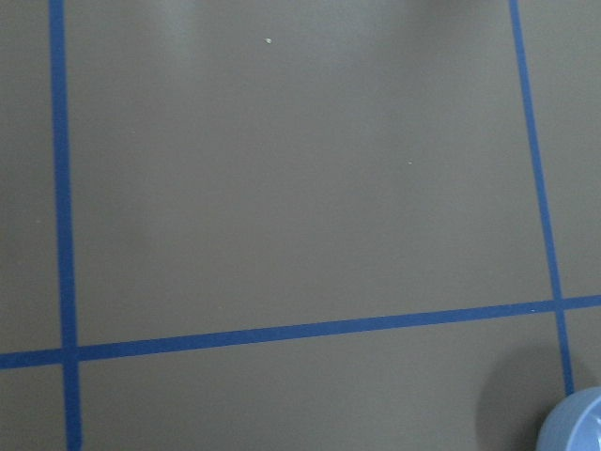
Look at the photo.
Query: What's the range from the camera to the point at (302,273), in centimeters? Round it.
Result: I'd estimate 34cm.
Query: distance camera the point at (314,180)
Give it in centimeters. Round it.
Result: Its depth is about 35cm.
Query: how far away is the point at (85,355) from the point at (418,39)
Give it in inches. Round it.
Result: The distance is about 14in.
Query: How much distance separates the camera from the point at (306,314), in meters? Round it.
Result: The point at (306,314) sits about 0.34m away.
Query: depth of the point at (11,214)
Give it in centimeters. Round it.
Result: It's about 29cm away.
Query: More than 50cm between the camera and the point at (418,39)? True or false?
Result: false
